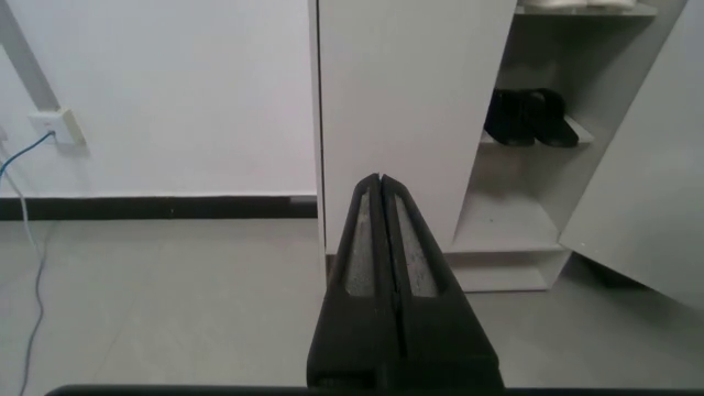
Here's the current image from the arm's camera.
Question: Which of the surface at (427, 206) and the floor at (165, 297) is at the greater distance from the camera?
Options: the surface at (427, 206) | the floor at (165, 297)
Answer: the floor at (165, 297)

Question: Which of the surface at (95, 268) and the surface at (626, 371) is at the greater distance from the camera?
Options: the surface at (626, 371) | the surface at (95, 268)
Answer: the surface at (95, 268)

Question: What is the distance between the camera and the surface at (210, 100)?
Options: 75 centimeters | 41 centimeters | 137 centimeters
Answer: 75 centimeters

